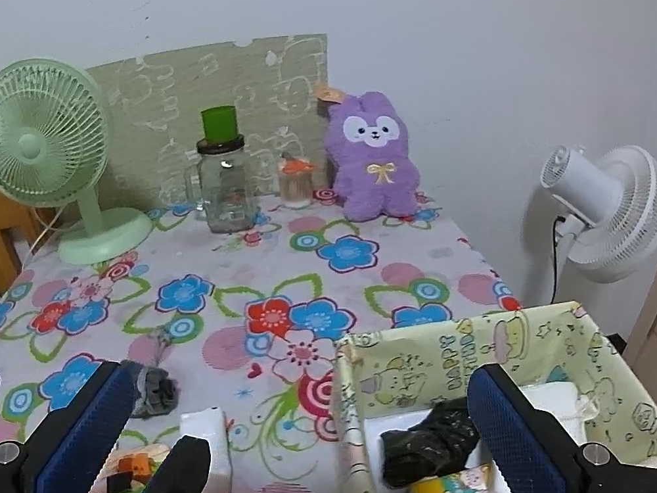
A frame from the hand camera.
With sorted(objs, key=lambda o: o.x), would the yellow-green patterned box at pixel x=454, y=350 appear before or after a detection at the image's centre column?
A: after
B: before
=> A
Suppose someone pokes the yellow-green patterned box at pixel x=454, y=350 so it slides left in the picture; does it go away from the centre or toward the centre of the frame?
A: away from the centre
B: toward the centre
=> B
